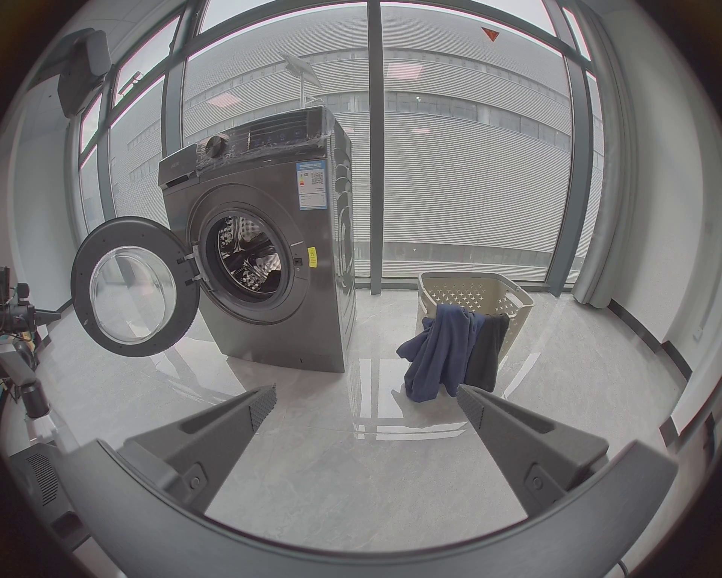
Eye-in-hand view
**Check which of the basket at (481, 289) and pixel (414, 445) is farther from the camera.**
the basket at (481, 289)

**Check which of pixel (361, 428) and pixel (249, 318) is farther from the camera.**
pixel (249, 318)

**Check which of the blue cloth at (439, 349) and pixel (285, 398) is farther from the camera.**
pixel (285, 398)

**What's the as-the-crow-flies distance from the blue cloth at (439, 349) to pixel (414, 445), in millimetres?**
309 millimetres

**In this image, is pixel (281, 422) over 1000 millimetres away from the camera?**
no

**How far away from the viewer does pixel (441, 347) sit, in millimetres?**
510 millimetres

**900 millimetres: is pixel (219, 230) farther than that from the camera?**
no

